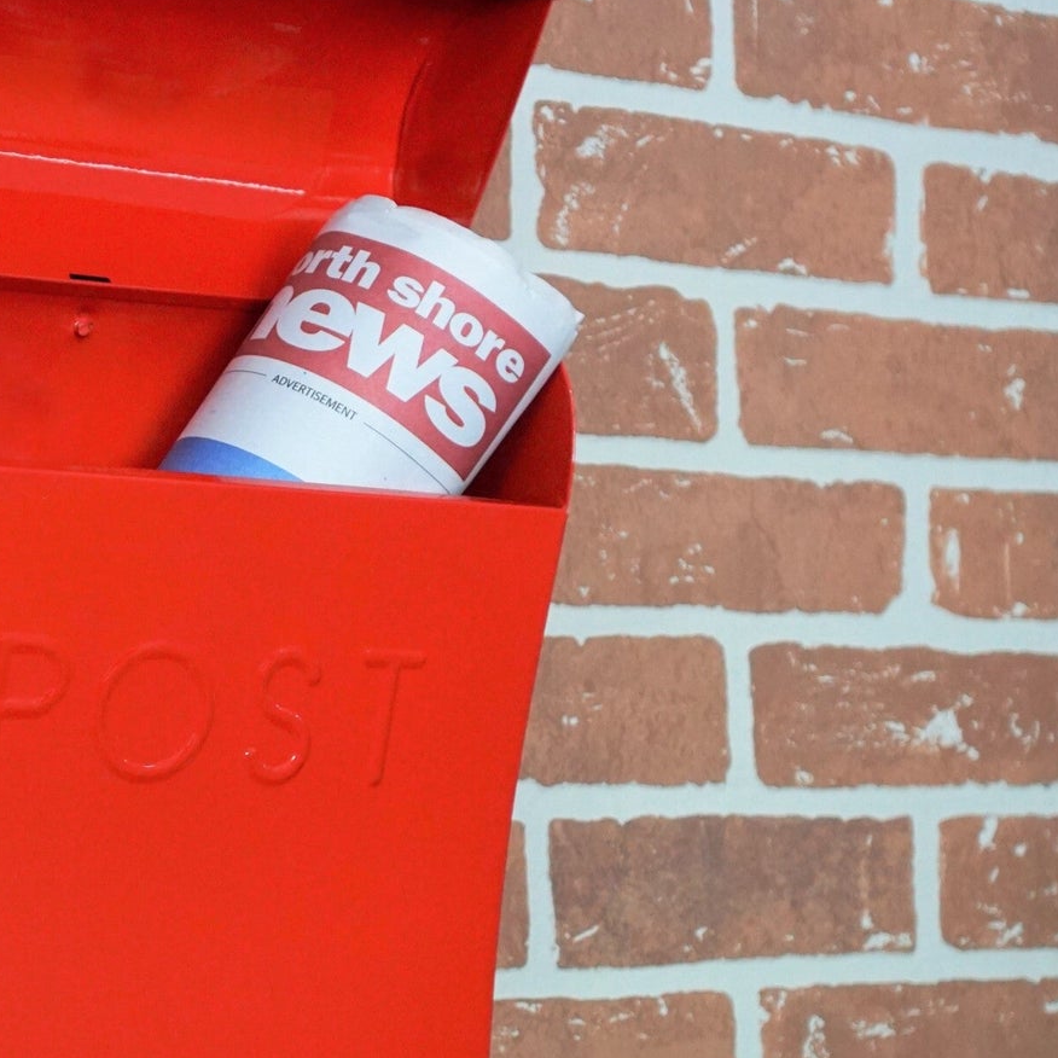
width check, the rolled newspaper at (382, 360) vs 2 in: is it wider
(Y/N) Y.
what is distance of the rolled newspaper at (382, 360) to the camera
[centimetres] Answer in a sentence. The z-distance from the camera to the rolled newspaper at (382, 360) is 98.8 cm.
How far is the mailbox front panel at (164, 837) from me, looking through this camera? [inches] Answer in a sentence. In camera coordinates, the mailbox front panel at (164, 837) has a depth of 38.4 in.
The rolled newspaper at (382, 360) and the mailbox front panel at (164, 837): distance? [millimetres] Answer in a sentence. The vector from the rolled newspaper at (382, 360) to the mailbox front panel at (164, 837) has a length of 166 mm.
